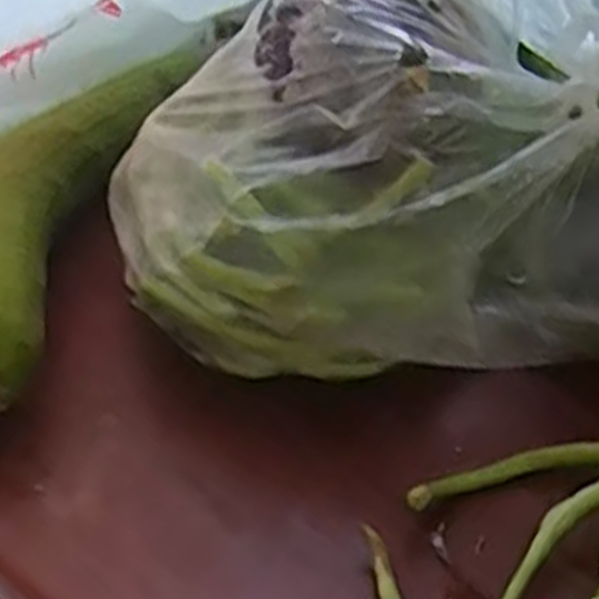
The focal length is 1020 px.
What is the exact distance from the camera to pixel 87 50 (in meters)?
0.598

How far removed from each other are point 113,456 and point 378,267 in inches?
5.61

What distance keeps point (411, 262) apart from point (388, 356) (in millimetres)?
45

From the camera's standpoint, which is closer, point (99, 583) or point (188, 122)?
point (99, 583)

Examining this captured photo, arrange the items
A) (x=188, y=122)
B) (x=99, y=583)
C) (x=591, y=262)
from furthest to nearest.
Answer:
(x=188, y=122) > (x=591, y=262) > (x=99, y=583)

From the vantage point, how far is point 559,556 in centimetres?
41.4

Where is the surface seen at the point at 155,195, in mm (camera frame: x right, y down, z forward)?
(-66, -48, 475)

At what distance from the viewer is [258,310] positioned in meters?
0.433

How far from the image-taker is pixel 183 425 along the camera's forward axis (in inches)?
18.49

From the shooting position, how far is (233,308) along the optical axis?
1.436ft

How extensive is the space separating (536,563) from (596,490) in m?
0.041

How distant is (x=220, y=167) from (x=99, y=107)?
0.576 feet

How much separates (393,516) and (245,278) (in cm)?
11.9

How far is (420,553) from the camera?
42.1 centimetres

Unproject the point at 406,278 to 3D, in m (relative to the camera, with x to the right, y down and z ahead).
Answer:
(0.045, -0.009, 0.429)

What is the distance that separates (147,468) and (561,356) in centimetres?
19.7

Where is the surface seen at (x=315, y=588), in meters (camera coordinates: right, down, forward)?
(0.006, 0.114, 0.403)

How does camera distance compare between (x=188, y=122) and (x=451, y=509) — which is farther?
(x=188, y=122)

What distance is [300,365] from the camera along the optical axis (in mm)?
453

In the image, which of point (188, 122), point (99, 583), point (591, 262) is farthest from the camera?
point (188, 122)

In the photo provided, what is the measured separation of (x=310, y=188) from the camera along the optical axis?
1.425 ft

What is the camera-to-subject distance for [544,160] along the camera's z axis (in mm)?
428
